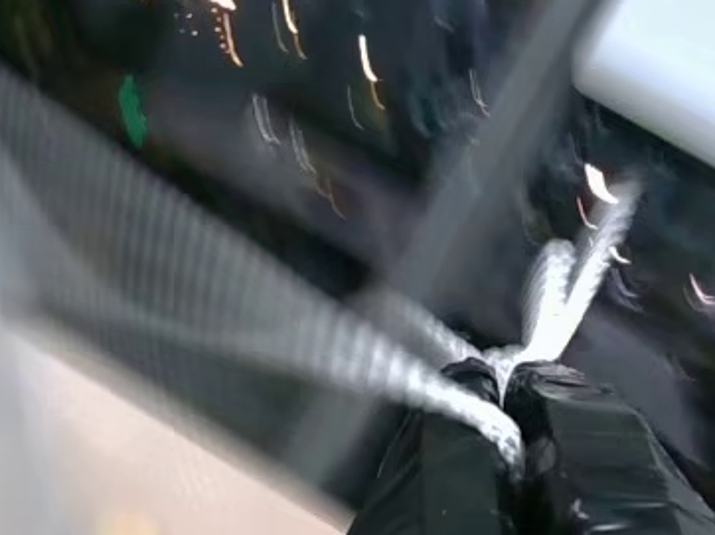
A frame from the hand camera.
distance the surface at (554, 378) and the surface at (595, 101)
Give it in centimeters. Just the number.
79.0

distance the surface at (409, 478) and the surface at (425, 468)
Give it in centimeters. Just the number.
0.2

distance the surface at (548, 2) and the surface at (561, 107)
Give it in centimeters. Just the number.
10.9

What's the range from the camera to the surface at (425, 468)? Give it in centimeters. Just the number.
6.6

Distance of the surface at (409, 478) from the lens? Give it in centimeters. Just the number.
6.7

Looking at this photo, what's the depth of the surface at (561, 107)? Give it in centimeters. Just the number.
82.2

